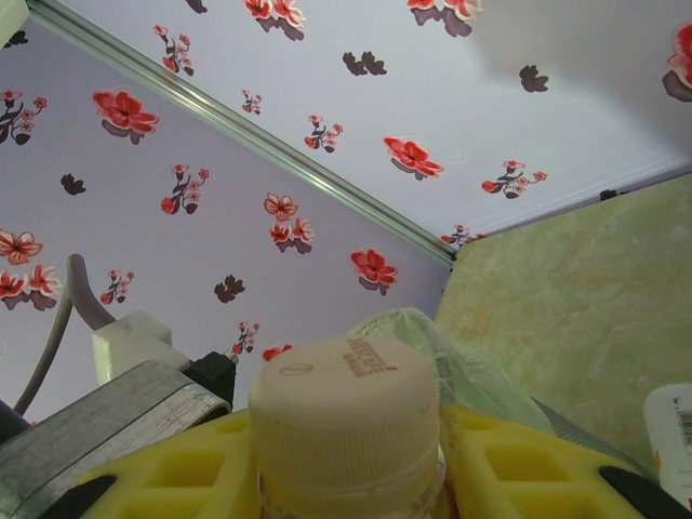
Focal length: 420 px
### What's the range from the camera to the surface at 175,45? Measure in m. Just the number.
0.735

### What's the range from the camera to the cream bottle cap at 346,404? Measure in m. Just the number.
0.065

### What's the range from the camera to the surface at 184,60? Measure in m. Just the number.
0.759

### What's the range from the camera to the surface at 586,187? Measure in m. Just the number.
0.635

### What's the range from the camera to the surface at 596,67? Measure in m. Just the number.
0.469

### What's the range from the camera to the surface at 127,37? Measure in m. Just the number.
0.766

